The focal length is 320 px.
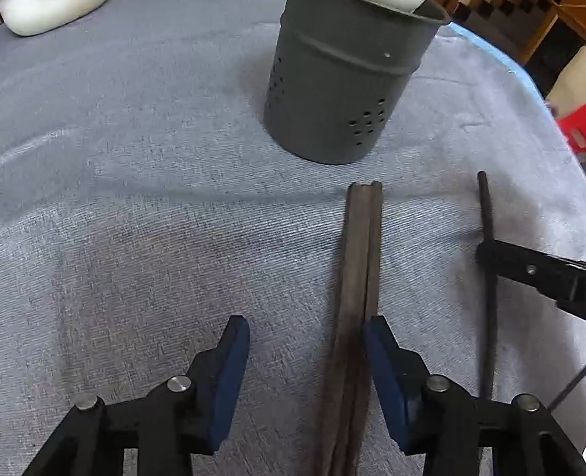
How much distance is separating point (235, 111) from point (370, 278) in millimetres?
129

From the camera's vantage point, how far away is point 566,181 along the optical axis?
0.245 meters

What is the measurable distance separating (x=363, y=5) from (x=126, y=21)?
0.888 ft

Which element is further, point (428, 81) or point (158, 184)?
point (428, 81)

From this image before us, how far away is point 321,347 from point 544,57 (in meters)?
2.340

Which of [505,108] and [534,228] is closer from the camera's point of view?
[534,228]

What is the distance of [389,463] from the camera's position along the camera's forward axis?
108 millimetres

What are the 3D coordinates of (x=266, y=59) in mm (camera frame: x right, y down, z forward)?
(-22, -142, 223)

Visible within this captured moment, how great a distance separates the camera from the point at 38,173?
13.8cm

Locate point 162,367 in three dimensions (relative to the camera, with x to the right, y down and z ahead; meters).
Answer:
(-0.052, 0.051, 0.111)

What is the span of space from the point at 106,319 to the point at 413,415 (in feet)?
0.392

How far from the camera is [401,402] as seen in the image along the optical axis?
0.230 feet

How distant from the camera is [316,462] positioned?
10.4 centimetres

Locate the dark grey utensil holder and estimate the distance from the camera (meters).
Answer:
[341,69], 0.121 meters

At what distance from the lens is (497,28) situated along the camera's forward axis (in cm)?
187.9

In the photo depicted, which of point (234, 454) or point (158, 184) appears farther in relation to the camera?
point (158, 184)

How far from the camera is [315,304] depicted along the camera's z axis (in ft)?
0.452

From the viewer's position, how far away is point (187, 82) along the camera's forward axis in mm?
193
